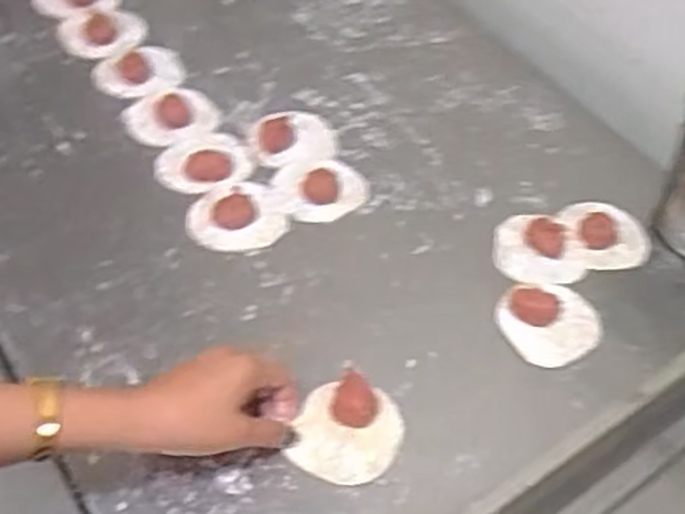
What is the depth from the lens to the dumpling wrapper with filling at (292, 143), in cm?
81.2
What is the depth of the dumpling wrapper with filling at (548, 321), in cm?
69.2
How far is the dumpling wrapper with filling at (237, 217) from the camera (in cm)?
72.5
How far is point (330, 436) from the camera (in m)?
0.60
